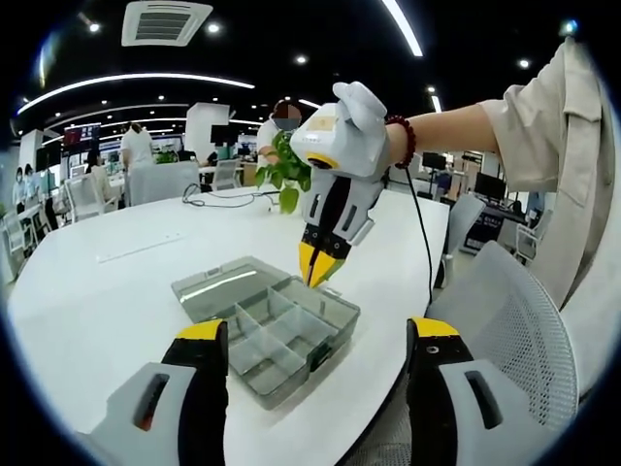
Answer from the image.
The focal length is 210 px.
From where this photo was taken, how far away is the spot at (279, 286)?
about 28.0 cm
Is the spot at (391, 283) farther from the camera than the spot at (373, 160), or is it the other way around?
the spot at (391, 283)
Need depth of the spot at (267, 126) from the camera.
about 147.4 cm
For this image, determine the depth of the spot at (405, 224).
about 77.7 cm
